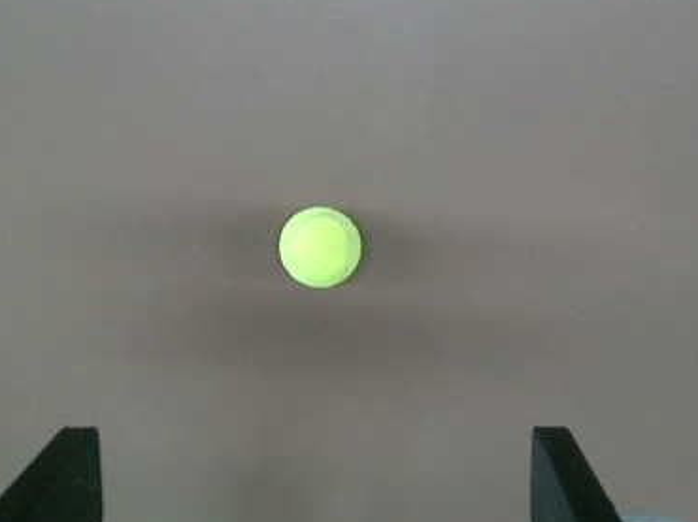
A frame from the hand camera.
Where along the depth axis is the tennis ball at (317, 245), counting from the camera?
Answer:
0.571 meters
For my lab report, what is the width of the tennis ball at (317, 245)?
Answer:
0.068 meters
